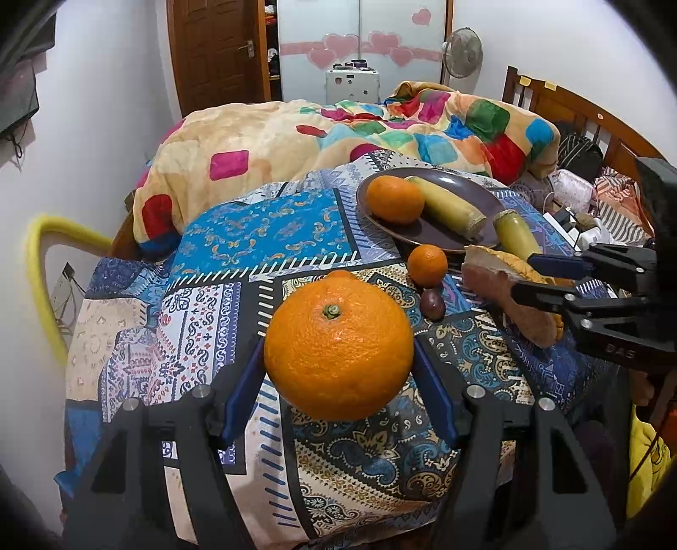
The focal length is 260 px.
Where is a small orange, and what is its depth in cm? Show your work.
Position in the image: (426, 264)
Opposite edges: (415, 283), (438, 248)
Size in pixels = sqrt((438 - 415)**2 + (283 - 248)**2) = 42 px
Actual size ~ 3.6 cm
Distance = focal length * actual size / size in pixels = 260 * 3.6 / 42 = 22.3 cm
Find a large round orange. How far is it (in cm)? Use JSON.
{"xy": [339, 340], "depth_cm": 9.0}
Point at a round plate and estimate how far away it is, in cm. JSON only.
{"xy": [426, 229], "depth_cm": 27.6}
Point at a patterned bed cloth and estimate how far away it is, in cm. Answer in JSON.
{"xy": [224, 151], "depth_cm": 51.9}
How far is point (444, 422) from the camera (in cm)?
6.7
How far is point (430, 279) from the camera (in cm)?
21.1
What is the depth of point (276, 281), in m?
0.237
